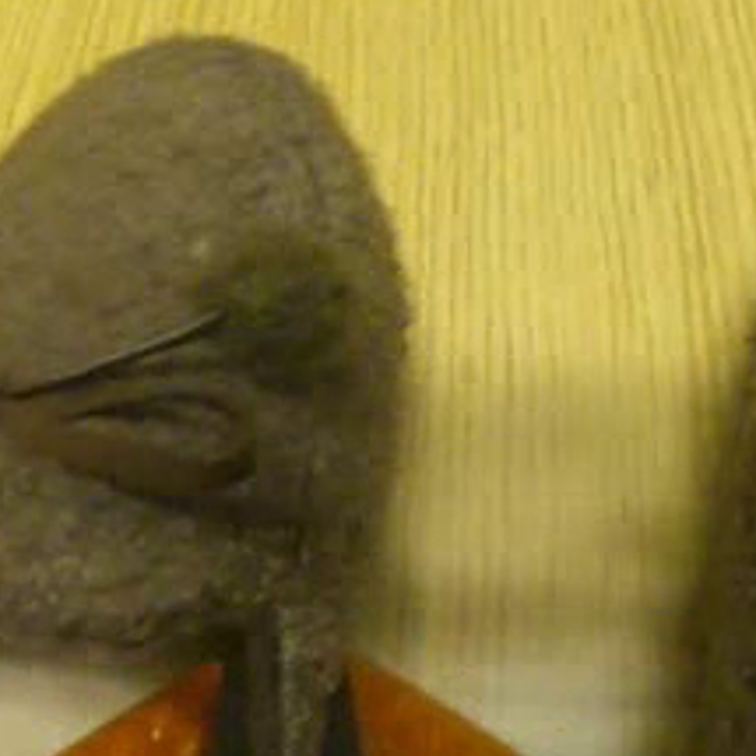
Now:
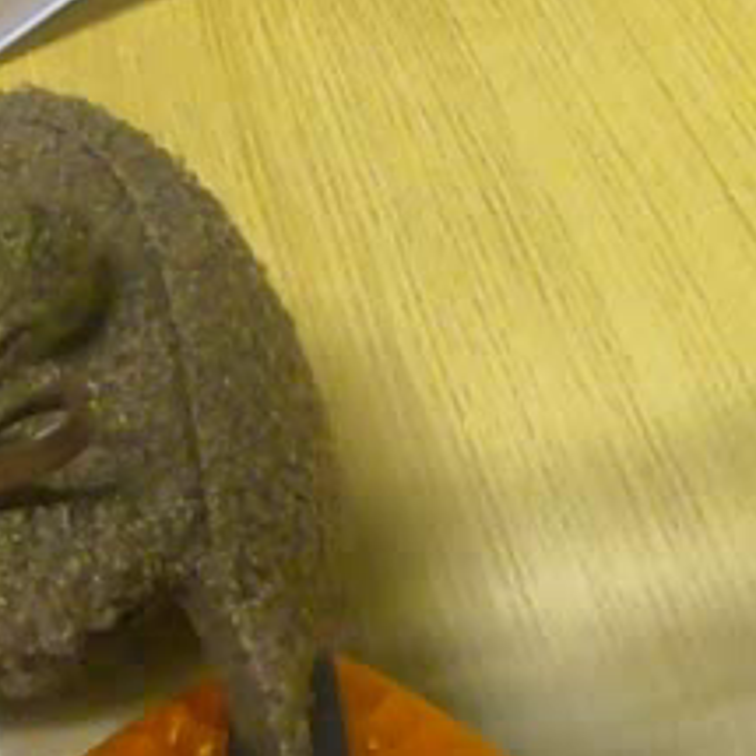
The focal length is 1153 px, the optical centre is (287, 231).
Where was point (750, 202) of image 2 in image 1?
out of view
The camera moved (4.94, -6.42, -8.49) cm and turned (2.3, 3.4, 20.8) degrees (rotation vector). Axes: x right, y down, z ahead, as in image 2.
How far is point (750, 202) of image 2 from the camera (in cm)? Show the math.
Match in image 1: out of view, so can't triangulate
Depth ≈ 30.8 cm
